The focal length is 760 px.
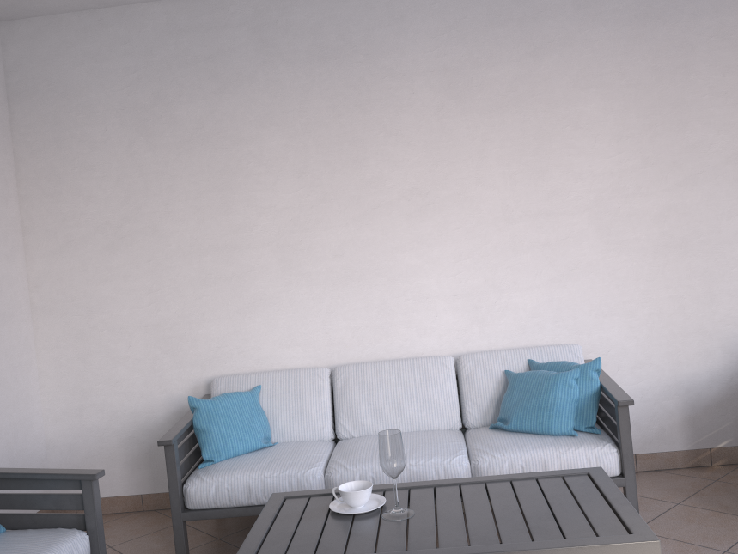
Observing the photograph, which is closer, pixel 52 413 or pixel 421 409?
pixel 421 409

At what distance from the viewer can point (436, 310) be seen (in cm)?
426

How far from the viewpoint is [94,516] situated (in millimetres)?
3082

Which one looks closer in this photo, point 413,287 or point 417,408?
point 417,408

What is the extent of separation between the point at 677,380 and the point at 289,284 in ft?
7.21

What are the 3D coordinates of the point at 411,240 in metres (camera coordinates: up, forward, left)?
(0.20, 4.25, -0.23)

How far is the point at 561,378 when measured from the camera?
145 inches

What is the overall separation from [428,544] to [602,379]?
1.74m

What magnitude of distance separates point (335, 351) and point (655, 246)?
1854 millimetres

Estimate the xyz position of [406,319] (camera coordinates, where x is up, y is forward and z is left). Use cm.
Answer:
(-24, 427, -21)

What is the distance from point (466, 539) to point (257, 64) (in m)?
2.92

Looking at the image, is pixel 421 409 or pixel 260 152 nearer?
pixel 421 409

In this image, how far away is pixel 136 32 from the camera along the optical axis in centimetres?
430

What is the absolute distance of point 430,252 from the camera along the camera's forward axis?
4.25m

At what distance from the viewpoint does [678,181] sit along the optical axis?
13.6 ft

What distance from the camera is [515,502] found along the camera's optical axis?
8.58 feet

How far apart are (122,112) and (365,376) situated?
2043 mm

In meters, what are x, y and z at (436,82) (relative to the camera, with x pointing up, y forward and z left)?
(1.08, 4.20, -0.37)

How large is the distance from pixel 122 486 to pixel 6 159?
6.53 feet

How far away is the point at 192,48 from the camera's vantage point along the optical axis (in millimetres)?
4281

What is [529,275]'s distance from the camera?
4.21 m
